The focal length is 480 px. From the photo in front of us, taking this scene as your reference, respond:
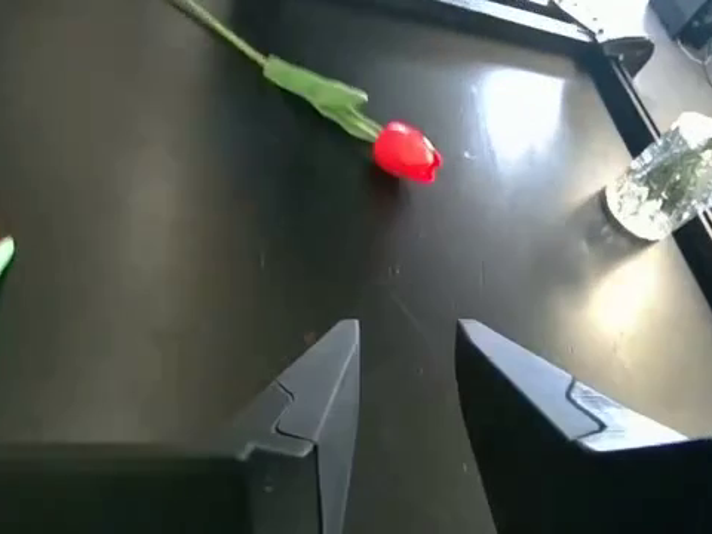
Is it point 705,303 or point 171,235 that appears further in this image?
point 705,303

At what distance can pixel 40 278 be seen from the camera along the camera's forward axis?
0.770 ft

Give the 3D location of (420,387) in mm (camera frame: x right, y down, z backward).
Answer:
(35, 66, -262)

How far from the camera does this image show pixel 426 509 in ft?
0.756

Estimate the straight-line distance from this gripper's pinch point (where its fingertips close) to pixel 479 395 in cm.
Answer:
2.4

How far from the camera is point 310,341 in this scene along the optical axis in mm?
258

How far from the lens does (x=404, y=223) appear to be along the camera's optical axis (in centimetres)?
32.1

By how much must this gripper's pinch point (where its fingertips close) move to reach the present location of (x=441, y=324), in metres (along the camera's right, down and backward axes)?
(0.037, 0.017, -0.179)

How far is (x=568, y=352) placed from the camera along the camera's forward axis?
1.000 ft

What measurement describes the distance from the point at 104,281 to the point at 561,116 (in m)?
0.411

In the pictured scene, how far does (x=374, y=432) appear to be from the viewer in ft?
0.795

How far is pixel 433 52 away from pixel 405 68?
4.8 cm

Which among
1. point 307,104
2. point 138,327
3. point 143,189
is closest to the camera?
point 138,327

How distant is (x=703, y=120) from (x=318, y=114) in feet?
0.940

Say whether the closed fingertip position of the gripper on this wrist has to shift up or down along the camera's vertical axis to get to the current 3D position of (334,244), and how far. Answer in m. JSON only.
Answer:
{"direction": "up", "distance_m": 0.031}

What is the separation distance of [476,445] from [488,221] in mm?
273

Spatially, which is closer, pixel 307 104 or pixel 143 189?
pixel 143 189

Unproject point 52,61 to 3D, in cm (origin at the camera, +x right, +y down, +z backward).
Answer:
(-19.0, -12.8, -30.5)

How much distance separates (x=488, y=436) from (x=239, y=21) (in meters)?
0.389

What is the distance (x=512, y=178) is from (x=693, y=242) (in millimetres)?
170

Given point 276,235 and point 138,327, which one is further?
point 276,235

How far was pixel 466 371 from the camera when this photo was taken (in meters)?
0.095

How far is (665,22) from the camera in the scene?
280.7 cm

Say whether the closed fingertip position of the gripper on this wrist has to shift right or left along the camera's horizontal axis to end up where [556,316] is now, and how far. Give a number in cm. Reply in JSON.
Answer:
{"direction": "right", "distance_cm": 12.0}

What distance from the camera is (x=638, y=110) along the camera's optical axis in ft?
1.516

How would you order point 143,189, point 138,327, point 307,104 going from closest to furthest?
point 138,327, point 143,189, point 307,104

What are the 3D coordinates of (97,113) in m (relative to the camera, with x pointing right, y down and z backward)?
(-0.156, -0.093, -0.295)
